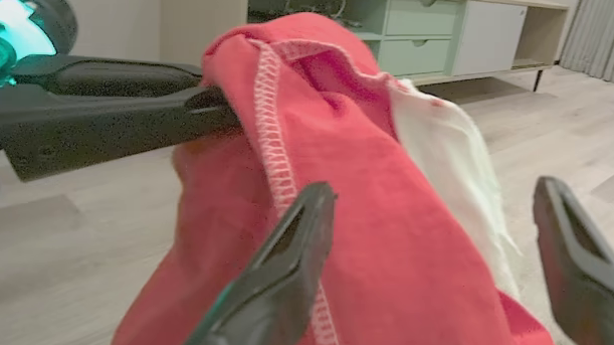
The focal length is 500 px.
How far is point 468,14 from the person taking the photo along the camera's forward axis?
1.881m

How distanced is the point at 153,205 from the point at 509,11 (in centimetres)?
168.6

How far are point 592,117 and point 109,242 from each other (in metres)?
2.224

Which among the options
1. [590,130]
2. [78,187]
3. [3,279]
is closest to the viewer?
[3,279]

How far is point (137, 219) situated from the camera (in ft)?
3.811

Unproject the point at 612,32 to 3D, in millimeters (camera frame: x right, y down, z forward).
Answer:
(2215, -1007, 3220)

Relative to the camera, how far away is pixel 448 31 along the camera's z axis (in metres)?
1.868

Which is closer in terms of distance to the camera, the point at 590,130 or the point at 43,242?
the point at 43,242

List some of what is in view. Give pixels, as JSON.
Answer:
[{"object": "garment", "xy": [391, 275]}]

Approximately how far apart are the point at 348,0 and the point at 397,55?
0.843 ft

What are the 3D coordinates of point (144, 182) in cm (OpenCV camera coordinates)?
(-36.6, 1.9, 129.5)

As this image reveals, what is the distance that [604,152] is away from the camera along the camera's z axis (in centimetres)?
186.1

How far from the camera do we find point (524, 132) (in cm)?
195.8

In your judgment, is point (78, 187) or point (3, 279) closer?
point (3, 279)

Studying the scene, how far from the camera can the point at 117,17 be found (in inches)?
60.24

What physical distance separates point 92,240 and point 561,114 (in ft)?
6.757

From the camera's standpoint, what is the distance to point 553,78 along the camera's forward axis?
2993 mm

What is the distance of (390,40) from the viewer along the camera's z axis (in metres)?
1.682
